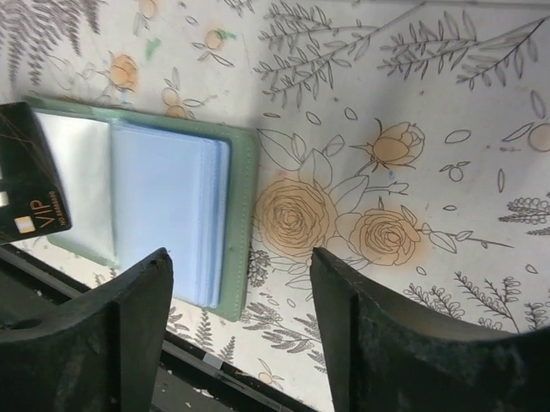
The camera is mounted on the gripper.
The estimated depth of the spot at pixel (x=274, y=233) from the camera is 0.183 m.
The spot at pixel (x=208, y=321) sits 0.220 m from the camera.
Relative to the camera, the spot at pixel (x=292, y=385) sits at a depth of 0.210 m.
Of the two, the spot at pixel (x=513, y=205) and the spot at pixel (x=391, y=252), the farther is the spot at pixel (x=391, y=252).
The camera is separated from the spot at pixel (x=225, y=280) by 0.195 m.
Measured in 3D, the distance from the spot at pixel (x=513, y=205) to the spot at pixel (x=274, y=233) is 0.097 m.
